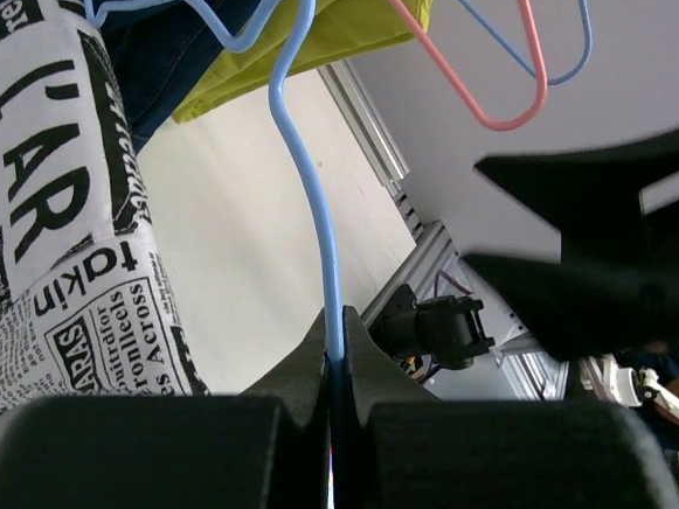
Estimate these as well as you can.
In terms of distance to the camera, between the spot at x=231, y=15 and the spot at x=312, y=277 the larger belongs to the spot at x=312, y=277.
